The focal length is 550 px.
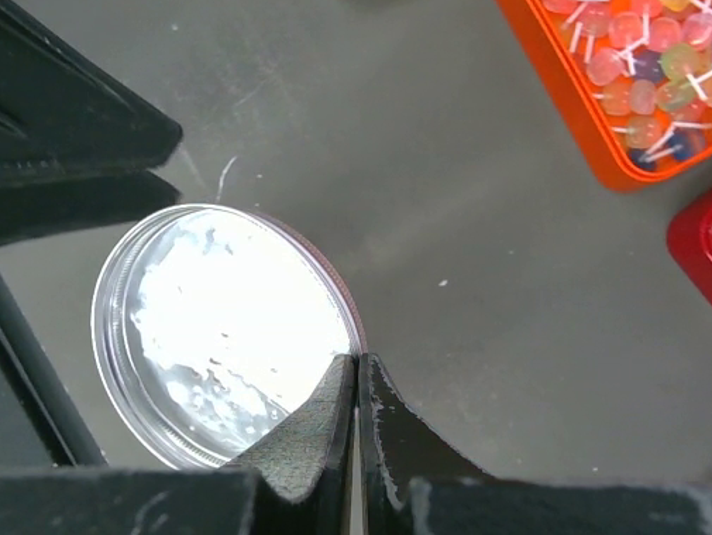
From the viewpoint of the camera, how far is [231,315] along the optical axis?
165mm

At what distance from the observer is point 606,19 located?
1.204 feet

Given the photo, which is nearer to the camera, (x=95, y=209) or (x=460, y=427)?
(x=95, y=209)

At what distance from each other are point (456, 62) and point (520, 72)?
0.149ft

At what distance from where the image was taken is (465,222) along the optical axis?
39.1 cm

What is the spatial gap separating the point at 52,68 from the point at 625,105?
0.345 metres

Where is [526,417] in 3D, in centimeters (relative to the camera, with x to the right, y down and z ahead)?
(12.1, 10.6, 38.4)

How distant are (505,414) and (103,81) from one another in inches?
13.13

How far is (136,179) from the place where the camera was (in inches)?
9.19

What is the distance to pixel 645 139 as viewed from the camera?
1.188 feet

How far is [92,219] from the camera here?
22.8 centimetres

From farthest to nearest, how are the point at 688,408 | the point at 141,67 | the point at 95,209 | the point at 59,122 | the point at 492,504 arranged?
the point at 141,67
the point at 688,408
the point at 95,209
the point at 59,122
the point at 492,504

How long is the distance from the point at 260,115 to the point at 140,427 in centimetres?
29.2

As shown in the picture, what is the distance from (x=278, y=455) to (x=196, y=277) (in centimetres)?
9.3

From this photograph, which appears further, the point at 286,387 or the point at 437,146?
the point at 437,146

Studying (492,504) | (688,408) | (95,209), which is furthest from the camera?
(688,408)

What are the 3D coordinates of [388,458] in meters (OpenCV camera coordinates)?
(0.005, 0.028, 0.081)

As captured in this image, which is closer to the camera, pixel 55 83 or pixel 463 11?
pixel 55 83

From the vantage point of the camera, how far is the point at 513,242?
0.386m

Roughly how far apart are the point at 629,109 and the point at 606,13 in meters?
0.065

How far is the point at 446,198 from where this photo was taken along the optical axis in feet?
1.292

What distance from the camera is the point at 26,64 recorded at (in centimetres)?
13.7

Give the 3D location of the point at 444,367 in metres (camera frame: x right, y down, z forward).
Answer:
(0.064, 0.072, 0.394)
